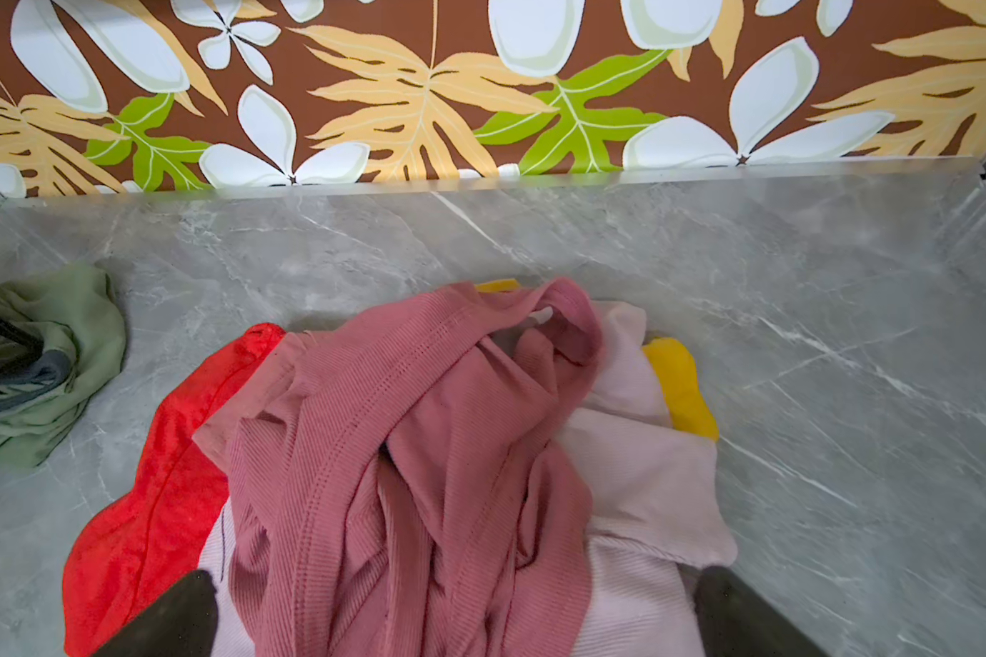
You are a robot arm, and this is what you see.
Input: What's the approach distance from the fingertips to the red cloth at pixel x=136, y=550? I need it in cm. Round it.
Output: 15 centimeters.
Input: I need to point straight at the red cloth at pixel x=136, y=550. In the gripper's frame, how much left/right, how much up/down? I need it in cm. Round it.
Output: Left: 19 centimeters and down: 16 centimeters.
